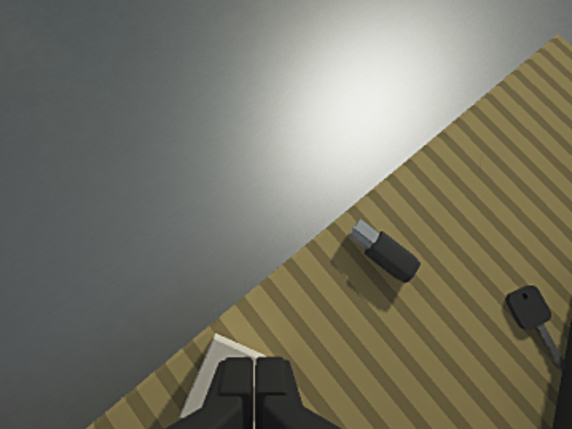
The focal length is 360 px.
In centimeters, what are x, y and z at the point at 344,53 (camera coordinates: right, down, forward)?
(23.1, -63.6, 140.4)

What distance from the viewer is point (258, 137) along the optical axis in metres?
1.251

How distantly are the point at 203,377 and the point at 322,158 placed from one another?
3.774ft

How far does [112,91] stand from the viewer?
1.204m

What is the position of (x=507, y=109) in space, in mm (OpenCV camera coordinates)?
(169, -81, 280)

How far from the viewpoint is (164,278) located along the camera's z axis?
3.545ft

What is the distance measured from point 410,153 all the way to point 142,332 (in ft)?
3.544

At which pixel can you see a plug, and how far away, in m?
(384, 251), 0.221 m

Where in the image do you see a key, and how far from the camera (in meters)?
(534, 316), 0.236 meters

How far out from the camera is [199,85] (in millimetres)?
1265

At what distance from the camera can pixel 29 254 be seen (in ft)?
3.387

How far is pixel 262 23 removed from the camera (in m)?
1.379

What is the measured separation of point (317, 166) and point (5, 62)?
3.723ft

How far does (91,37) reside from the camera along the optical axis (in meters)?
1.243

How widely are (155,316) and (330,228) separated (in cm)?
96.1

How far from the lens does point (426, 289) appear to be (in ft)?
0.762
